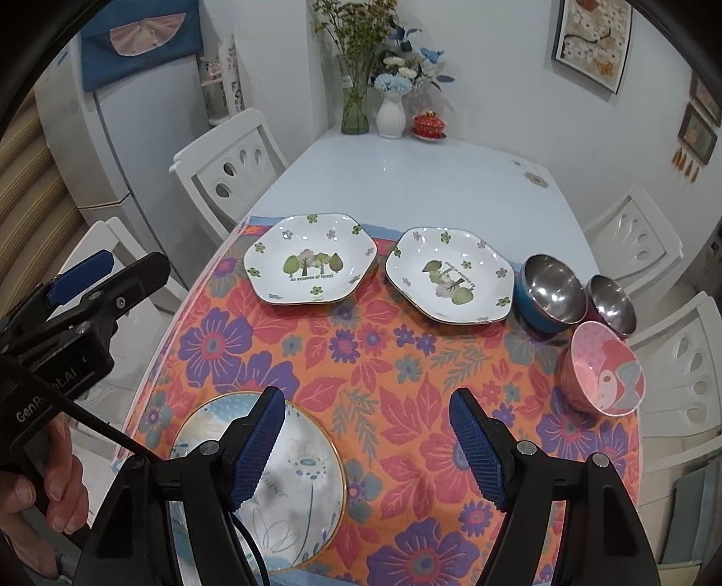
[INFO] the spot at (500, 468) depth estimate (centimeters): 7
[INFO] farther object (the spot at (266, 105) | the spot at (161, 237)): spot at (161, 237)
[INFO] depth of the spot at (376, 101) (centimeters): 68
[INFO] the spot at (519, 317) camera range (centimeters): 37
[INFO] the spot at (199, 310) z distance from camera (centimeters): 36
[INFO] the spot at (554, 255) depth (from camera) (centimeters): 46
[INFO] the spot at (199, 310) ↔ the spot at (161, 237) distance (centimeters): 78
